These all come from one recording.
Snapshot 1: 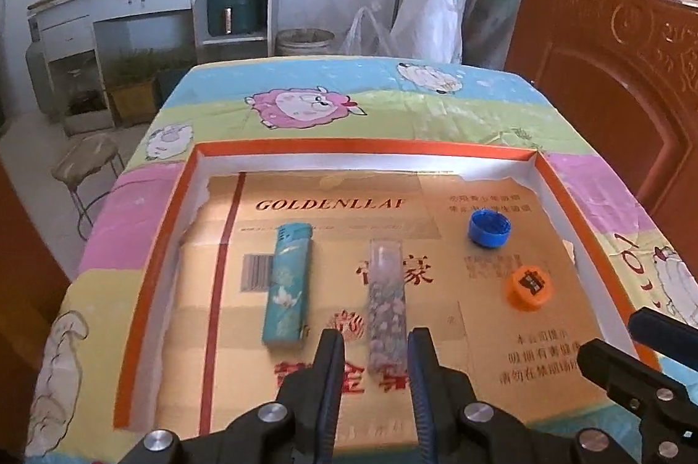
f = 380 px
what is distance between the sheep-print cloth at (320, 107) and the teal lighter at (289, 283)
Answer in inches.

10.2

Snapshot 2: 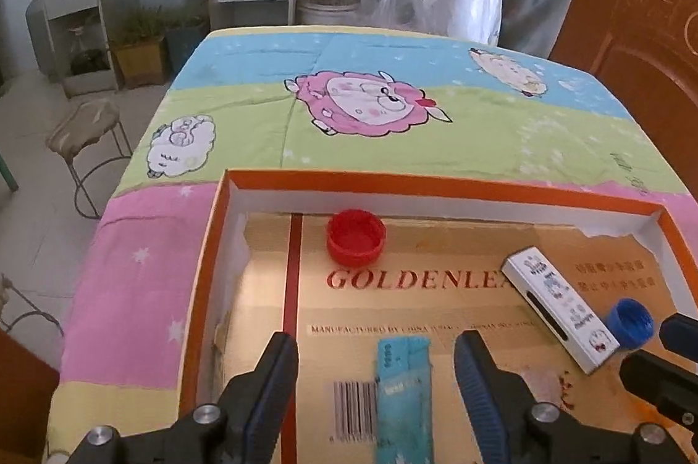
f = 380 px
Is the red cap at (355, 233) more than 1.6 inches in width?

no

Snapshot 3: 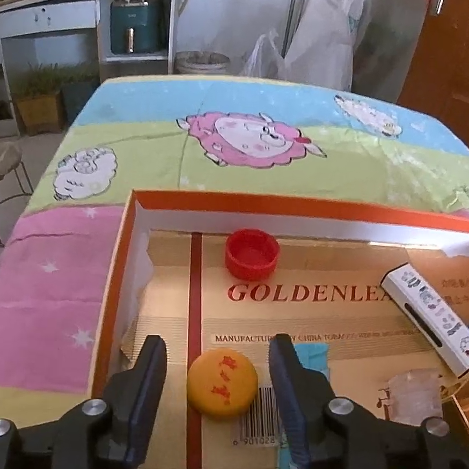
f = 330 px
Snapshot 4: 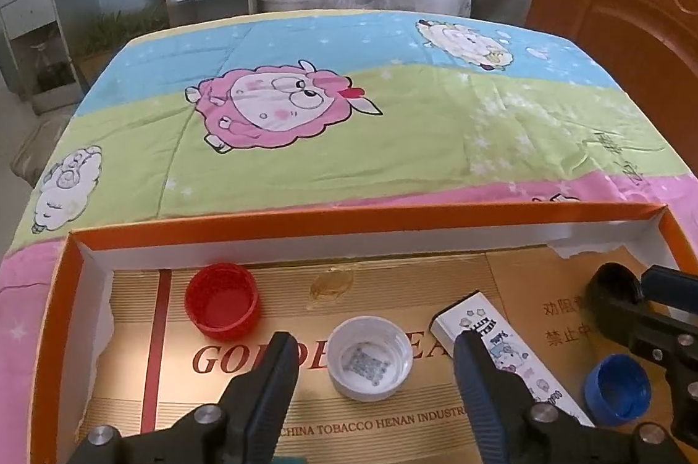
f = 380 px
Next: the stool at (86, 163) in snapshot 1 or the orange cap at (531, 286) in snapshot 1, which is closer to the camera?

orange cap

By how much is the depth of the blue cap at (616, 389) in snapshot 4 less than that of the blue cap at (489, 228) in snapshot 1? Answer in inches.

5.4

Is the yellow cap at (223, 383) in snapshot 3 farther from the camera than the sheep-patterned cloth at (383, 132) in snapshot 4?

no

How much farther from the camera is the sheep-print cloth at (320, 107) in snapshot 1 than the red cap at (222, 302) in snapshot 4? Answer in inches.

10.2

